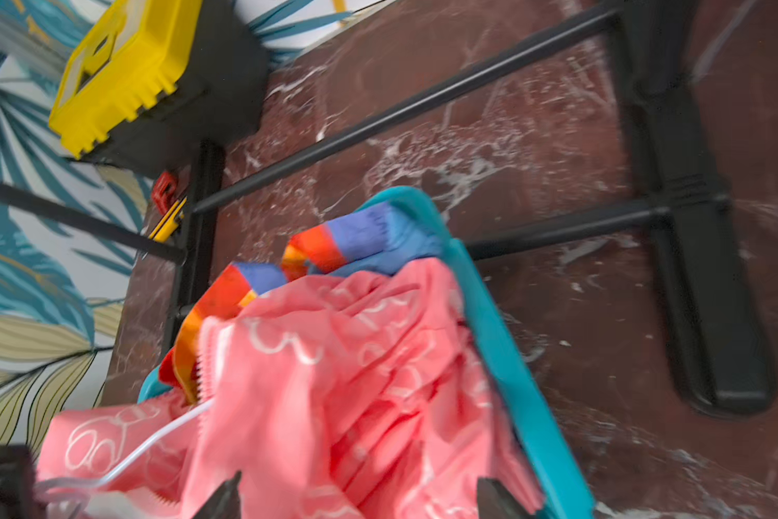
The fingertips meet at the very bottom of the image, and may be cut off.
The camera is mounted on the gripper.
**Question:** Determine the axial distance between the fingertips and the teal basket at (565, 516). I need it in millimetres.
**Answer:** About 35 mm along the axis.

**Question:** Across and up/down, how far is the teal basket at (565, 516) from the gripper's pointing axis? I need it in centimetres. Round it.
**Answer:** Aligning the claw with the teal basket at (565, 516) in the tool frame takes 9 cm right and 6 cm down.

